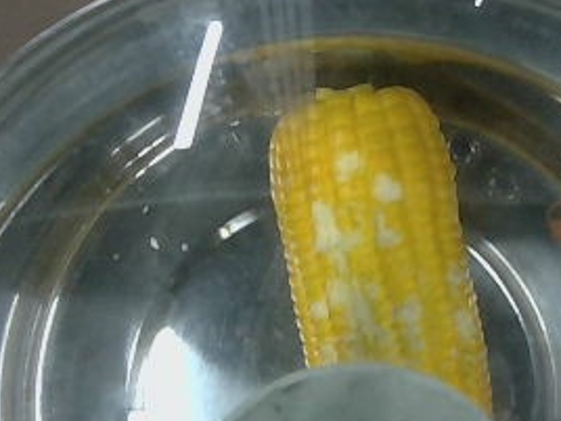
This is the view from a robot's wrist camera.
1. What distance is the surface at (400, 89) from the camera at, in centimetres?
Roughly 26 centimetres from the viewpoint.
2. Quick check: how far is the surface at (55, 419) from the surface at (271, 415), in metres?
Best guess: 0.12 metres.
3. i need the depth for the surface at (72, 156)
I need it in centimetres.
Roughly 24 centimetres.
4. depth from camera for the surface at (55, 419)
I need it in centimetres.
29 centimetres from the camera.
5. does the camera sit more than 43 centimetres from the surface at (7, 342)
nope
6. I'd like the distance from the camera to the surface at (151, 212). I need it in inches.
I'd say 12 inches.
